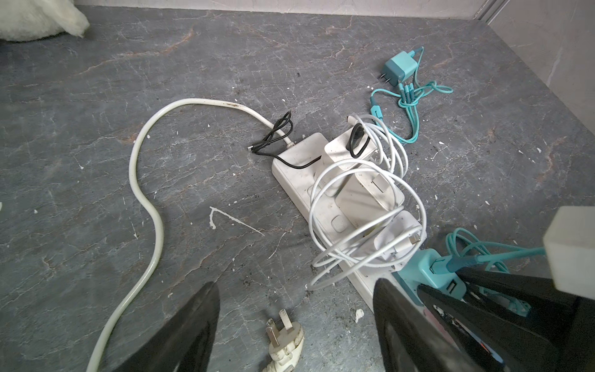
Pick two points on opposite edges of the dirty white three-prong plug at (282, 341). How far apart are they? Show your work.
True size ≈ 3.1 cm
Edge pixels: (269, 340), (303, 343)
Size in the image = sqrt((303 - 269)^2 + (343 - 340)^2) = 34 px
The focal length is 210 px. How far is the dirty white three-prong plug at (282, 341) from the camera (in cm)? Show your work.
Distance from the camera = focal length * true size / size in the image = 210 * 3.1 / 34 = 19.1 cm
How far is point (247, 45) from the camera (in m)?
0.370
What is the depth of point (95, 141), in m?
0.251
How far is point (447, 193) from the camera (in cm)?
30.5
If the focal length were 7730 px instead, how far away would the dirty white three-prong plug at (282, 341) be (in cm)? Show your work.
Distance from the camera = focal length * true size / size in the image = 7730 * 3.1 / 34 = 704.8 cm
